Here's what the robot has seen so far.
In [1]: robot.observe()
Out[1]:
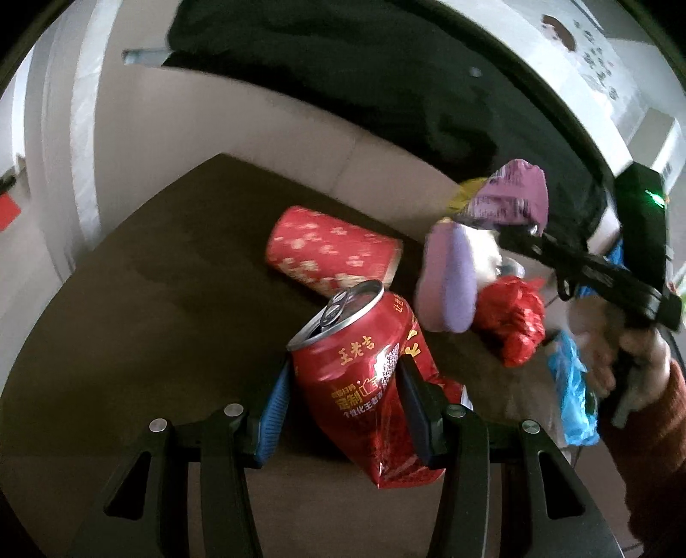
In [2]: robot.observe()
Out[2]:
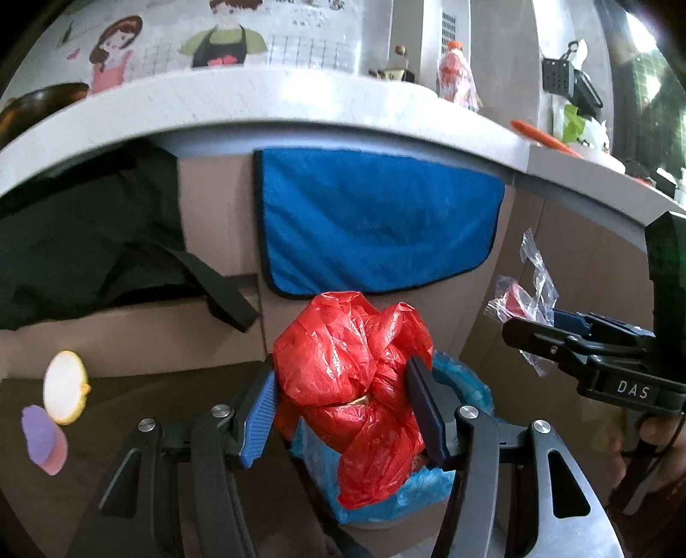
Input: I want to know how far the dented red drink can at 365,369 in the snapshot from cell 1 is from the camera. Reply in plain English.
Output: Approximately 9.2 cm.
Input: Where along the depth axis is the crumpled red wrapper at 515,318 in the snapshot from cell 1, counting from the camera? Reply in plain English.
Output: Approximately 25.5 cm.
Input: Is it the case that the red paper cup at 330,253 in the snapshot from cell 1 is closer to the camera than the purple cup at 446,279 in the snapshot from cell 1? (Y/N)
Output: Y
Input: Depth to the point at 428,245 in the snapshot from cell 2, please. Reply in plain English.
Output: It's 33.1 cm away.
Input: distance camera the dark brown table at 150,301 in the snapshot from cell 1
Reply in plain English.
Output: Depth: 13.7 cm.
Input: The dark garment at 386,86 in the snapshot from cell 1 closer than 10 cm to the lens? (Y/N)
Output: N
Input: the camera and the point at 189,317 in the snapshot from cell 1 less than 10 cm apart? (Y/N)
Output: N
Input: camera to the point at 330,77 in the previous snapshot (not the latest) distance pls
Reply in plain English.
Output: Roughly 21.3 cm.
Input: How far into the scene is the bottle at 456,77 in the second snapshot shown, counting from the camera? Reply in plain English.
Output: The camera is 42.8 cm from the bottle at 456,77 in the second snapshot shown.
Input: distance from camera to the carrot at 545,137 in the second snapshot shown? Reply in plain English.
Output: 25.8 cm from the camera.
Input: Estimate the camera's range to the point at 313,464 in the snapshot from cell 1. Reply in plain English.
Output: 12.5 cm, roughly.
